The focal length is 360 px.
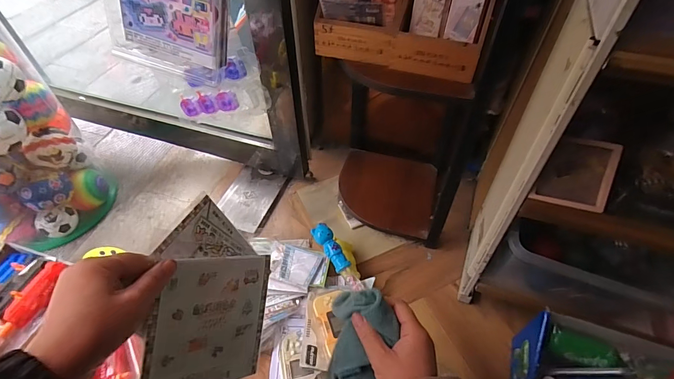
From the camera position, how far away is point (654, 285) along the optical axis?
569 mm

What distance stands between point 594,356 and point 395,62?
1.826ft

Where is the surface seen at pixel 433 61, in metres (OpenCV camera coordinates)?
(0.146, -0.192, 0.540)

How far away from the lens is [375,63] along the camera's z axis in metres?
0.582

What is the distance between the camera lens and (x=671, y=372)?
0.511 metres

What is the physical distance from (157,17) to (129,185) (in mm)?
680

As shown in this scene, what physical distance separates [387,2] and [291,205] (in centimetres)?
52.0

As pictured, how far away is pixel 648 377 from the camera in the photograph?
536 millimetres

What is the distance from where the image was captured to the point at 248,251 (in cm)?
43.2

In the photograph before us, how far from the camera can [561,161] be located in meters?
0.467

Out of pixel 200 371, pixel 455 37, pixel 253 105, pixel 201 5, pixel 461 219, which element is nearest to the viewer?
pixel 200 371

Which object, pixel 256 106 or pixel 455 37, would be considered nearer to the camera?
pixel 455 37

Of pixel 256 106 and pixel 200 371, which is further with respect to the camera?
pixel 256 106

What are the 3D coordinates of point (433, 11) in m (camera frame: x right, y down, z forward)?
(0.146, -0.267, 0.540)

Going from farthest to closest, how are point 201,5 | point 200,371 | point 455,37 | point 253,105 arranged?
point 253,105 → point 455,37 → point 201,5 → point 200,371

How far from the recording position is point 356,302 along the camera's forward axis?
0.416 meters

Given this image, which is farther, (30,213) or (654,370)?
(30,213)

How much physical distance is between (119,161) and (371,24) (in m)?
0.931

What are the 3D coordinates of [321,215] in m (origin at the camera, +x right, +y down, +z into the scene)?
(-0.038, 0.063, 0.888)

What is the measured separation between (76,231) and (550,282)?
3.608 ft

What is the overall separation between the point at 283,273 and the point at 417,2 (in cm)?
55.0

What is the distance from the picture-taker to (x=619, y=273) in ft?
2.055

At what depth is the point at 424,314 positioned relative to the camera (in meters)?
0.721
